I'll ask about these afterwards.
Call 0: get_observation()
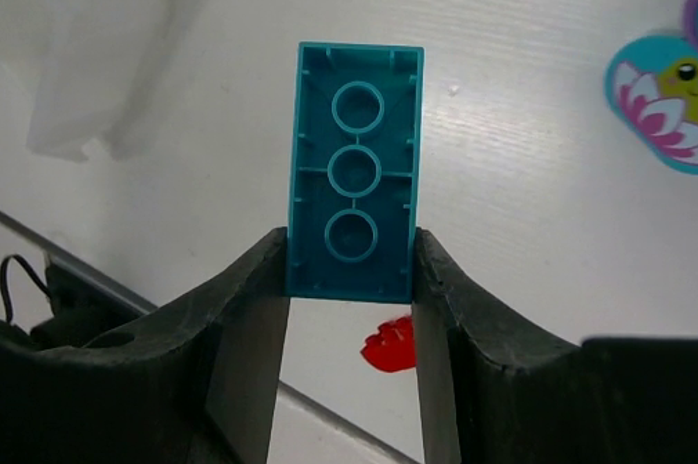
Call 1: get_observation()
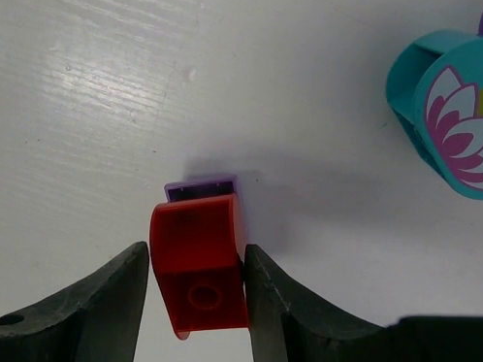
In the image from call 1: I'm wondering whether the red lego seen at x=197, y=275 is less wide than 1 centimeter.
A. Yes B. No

B.

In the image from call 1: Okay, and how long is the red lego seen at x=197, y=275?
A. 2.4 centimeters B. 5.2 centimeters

B.

